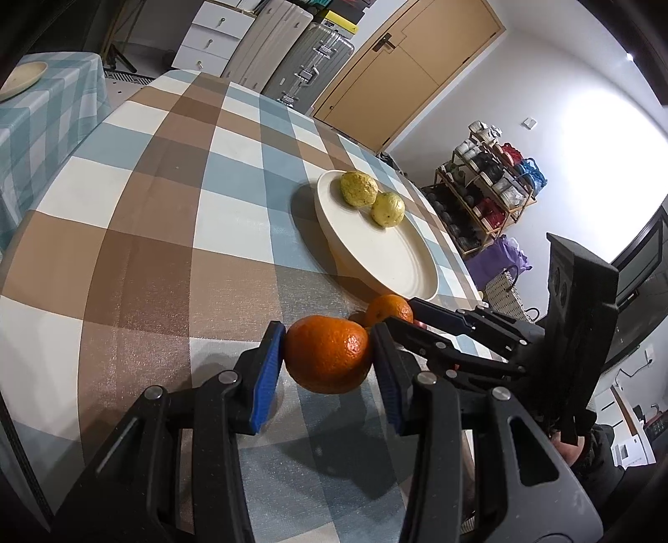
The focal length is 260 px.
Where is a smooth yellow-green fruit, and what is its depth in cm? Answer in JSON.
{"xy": [358, 187], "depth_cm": 30.3}
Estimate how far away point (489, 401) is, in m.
0.06
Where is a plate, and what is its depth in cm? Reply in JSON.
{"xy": [390, 259], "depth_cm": 31.7}
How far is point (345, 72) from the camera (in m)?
1.76
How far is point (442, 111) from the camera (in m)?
2.08
